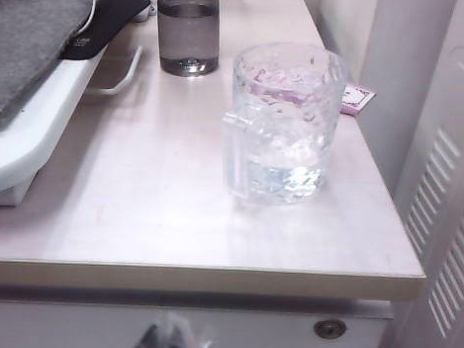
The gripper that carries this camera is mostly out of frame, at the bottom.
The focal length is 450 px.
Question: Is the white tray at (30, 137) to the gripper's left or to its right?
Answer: Left.

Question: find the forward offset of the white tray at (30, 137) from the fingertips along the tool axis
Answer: ~0.201 meters.

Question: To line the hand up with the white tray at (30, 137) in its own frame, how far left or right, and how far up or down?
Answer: Left: 0.108 meters / down: 0.055 meters.

